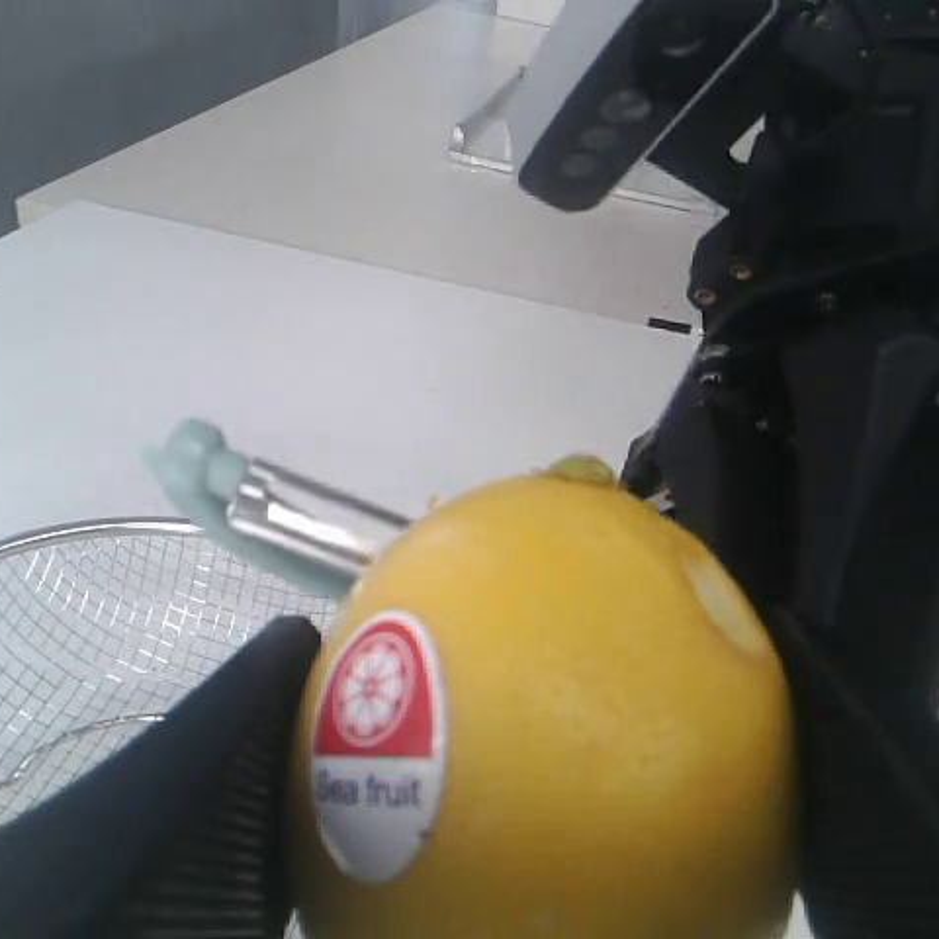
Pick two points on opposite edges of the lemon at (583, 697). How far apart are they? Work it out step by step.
Real span ≈ 4.9 cm
Edge pixels: (304, 697), (787, 697)
Span in pixels = 787 - 304 = 483 px
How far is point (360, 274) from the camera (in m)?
0.779
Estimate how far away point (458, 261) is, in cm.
83.7
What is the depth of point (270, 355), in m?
0.645
